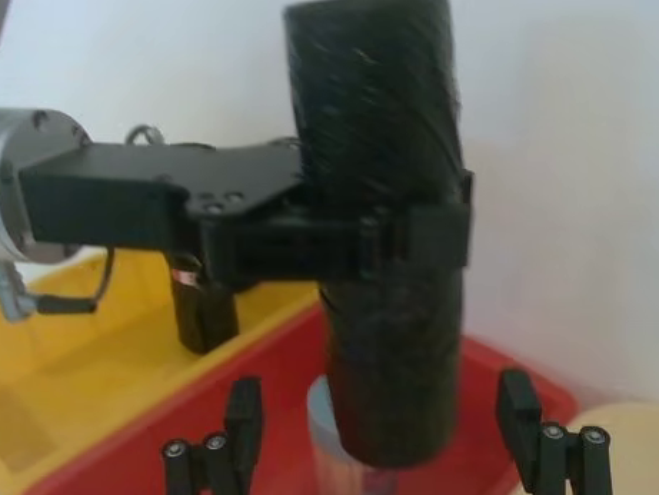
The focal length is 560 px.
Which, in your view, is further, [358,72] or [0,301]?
[0,301]

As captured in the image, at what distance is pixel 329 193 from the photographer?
0.157 metres

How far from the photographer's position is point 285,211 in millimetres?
164

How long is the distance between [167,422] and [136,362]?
144mm

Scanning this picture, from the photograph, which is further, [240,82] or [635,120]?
[240,82]

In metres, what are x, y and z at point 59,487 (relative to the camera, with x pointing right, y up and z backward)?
(-0.131, -0.117, -0.274)

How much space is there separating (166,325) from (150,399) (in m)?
0.168

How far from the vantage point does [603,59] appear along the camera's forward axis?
0.802ft

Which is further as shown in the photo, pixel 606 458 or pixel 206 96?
pixel 206 96

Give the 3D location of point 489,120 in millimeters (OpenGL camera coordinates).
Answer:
(85, 67, -295)

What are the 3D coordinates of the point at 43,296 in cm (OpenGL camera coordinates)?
(-11.7, -2.0, -23.4)

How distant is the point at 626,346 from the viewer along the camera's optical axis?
28.9 cm

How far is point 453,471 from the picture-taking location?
0.339 m

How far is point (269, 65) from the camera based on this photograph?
389mm

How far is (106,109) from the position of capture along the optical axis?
1.854 feet

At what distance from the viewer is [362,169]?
0.491ft

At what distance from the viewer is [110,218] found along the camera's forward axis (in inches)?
7.47

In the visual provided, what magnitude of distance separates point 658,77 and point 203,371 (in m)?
0.279

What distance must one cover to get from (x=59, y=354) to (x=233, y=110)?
237 millimetres

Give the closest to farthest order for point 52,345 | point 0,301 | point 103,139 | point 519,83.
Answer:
point 0,301 → point 519,83 → point 52,345 → point 103,139

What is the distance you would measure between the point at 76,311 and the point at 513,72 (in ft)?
0.745

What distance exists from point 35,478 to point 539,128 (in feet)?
0.995

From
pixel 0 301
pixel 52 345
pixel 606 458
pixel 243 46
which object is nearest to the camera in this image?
pixel 606 458
